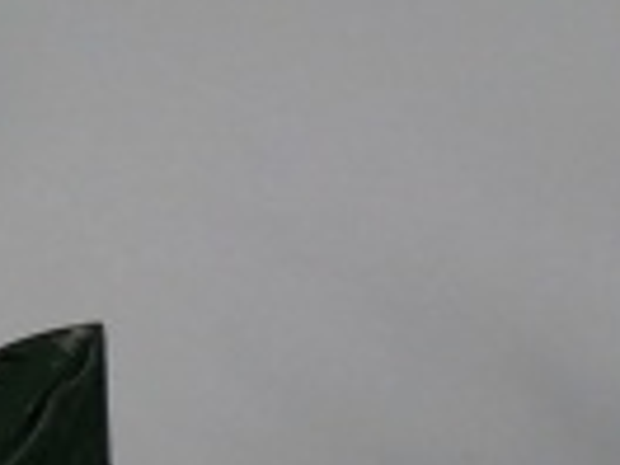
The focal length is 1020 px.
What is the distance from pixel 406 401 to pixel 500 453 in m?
0.025

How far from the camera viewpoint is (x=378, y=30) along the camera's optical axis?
319 mm

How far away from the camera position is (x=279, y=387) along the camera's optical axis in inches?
9.38

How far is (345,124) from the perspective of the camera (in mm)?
294

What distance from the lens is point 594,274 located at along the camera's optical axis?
240 millimetres

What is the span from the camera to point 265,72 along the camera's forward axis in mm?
318

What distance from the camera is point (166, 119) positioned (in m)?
0.314

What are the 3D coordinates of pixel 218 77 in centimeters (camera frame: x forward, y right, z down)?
(32.2, -2.8, -4.7)

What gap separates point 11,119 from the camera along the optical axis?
331 millimetres

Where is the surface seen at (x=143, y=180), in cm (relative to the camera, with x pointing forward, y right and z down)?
(29.7, -4.8, -1.4)

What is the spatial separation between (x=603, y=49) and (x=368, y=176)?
3.03 inches

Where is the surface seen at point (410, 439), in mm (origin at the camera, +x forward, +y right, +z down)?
(221, 22, 46)

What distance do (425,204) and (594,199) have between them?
0.042 m

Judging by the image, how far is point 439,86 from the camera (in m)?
0.295

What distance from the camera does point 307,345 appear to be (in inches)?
9.63
